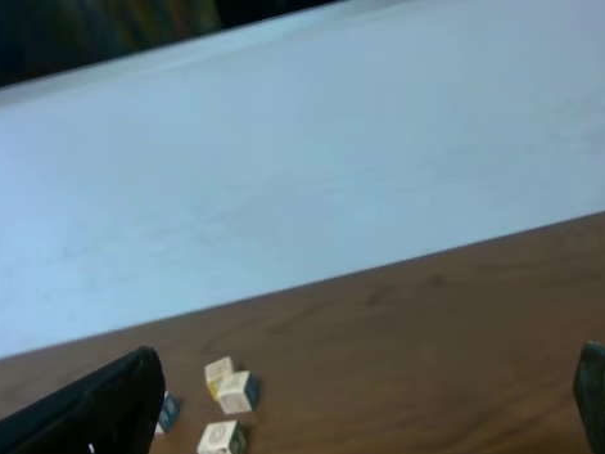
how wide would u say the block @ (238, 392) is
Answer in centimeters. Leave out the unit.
4.1
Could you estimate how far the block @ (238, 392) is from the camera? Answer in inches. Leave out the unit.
17.0
